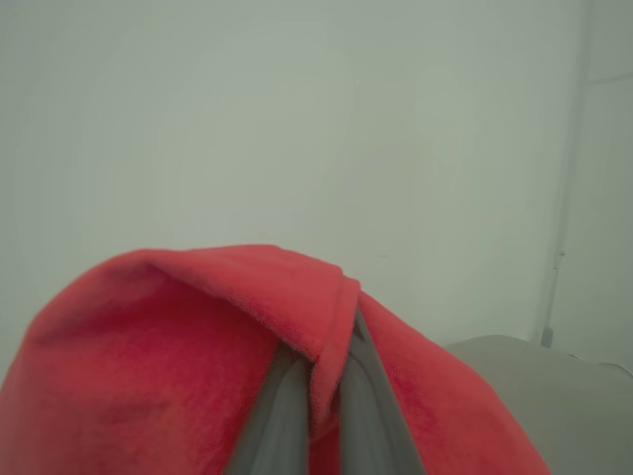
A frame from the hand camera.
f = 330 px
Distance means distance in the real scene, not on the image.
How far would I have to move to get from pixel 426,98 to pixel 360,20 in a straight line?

Around 0.247 meters.

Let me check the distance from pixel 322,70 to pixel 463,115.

Looks like 0.409 meters.

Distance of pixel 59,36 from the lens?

Roughly 0.502 meters from the viewpoint.

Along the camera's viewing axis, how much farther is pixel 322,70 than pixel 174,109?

Just about 0.113 meters.

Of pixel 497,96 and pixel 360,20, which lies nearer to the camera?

Pixel 360,20 is nearer the lens.

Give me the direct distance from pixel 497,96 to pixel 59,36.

I'd say 0.951 meters.

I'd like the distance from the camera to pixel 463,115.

It's roughly 0.867 meters from the lens.

